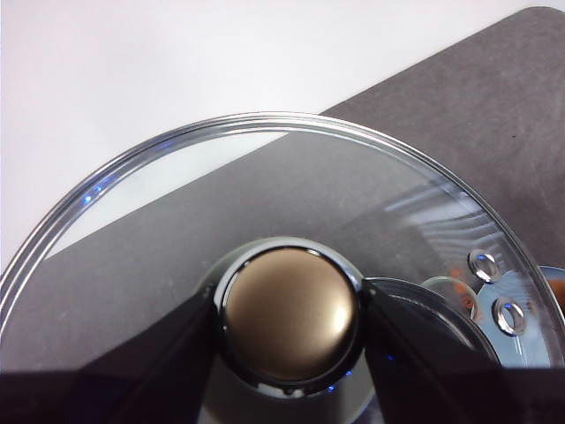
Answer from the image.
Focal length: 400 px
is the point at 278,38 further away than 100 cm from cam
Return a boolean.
false
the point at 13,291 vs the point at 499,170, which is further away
The point at 499,170 is further away.
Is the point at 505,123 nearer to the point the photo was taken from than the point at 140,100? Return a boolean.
false
